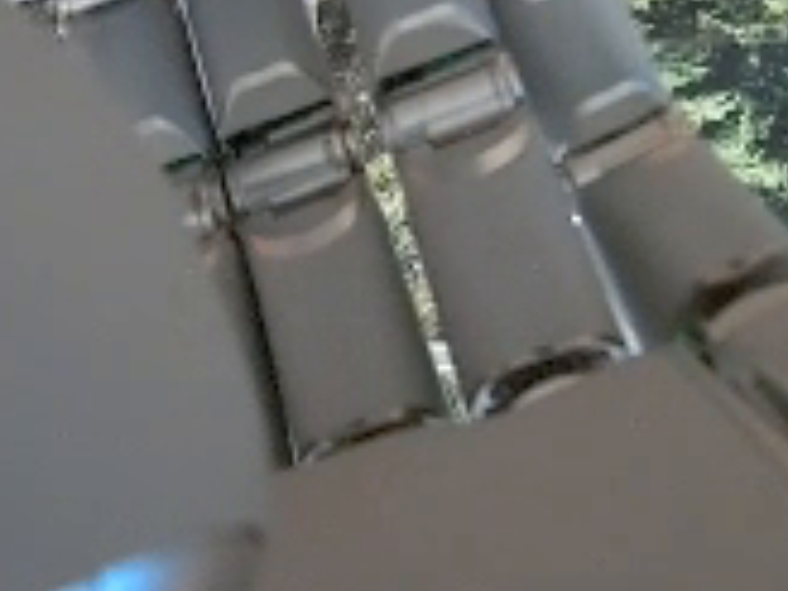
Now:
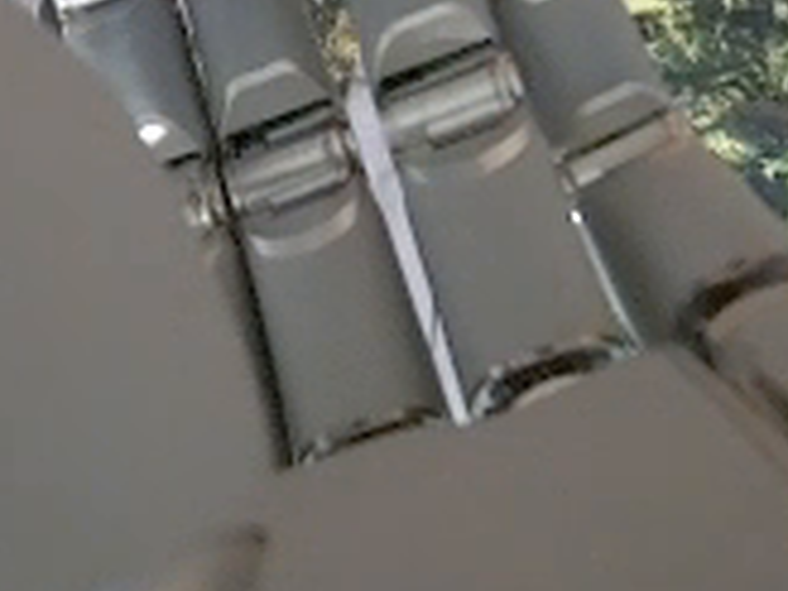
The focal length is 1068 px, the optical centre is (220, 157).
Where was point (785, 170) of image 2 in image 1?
hidden
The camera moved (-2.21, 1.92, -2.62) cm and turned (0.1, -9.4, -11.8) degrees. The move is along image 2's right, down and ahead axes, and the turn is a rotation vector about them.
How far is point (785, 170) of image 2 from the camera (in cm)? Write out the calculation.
In image 1: hidden, so can't triangulate
Depth by eye ≈ 46.7 cm
